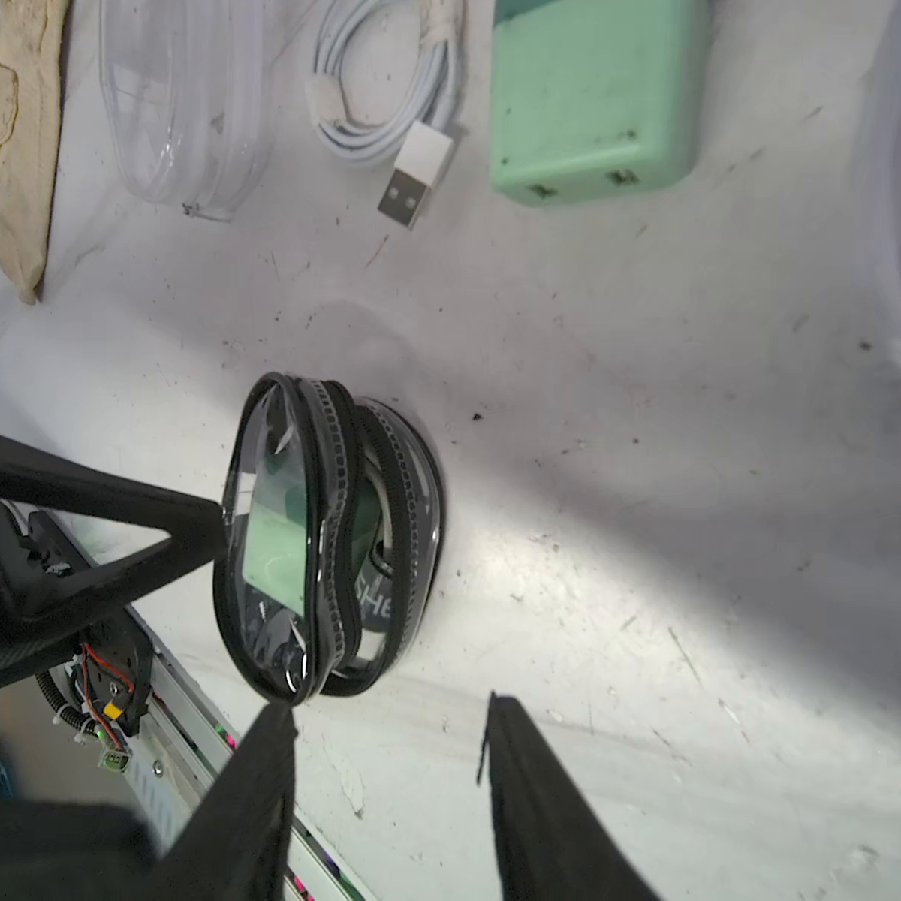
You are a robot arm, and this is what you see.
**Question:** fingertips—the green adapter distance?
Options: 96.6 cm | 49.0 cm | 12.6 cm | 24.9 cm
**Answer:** 12.6 cm

